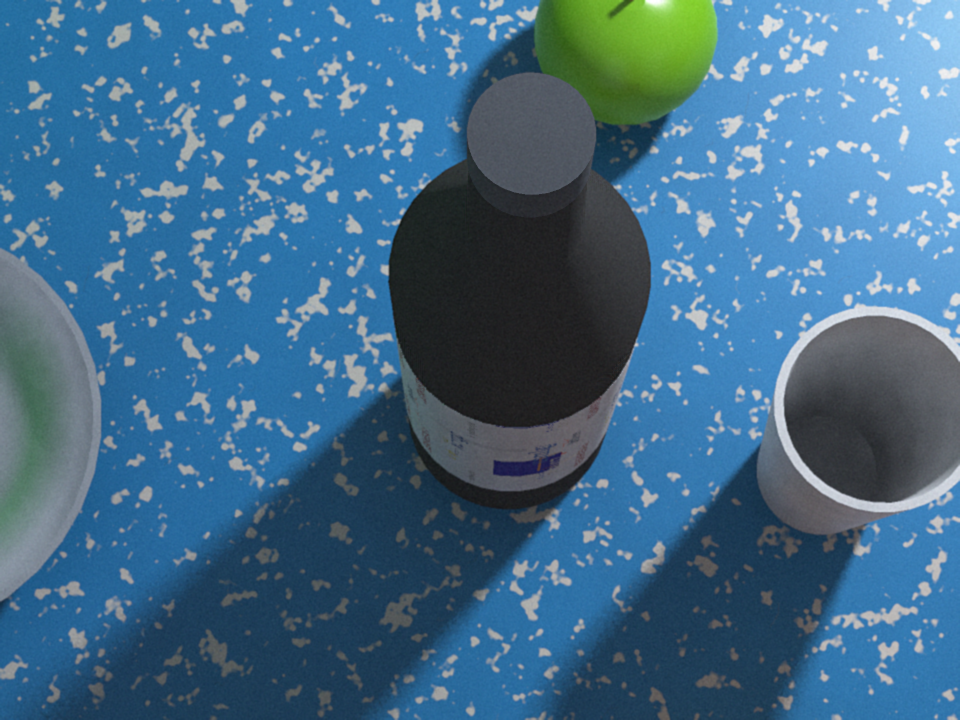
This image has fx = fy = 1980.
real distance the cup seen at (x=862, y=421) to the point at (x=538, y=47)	18.5 cm
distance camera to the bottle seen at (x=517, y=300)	52.4 cm
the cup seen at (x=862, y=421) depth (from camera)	73.5 cm
